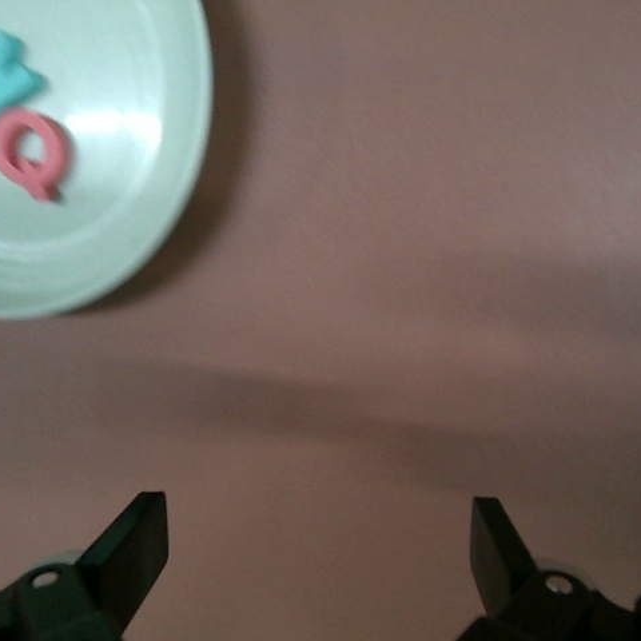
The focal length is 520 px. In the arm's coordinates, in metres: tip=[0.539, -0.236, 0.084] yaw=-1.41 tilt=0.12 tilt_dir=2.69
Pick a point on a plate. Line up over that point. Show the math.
Plate: at (124, 66)
Spot straight below the gripper: (344, 419)
Error right in the image: about -0.088 m
Error up in the image: about 0.162 m
Image right, in the arm's axes = (cos(yaw), sin(yaw)) = (cos(-1.41), sin(-1.41)) = (0.160, -0.987)
Image up, in the arm's axes = (-sin(yaw), cos(yaw)) = (0.987, 0.160)
Move = error right * image right + error up * image up = -0.088 * (0.160, -0.987) + 0.162 * (0.987, 0.160) = (0.146, 0.113) m
Goal = tip + move = (0.539, -0.236) + (0.146, 0.113) = (0.685, -0.123) m
Length of the move = sqrt(0.146^2 + 0.113^2) = 0.185 m
Lined up before moving (within 0.02 m)? 0.185 >= 0.02, so no
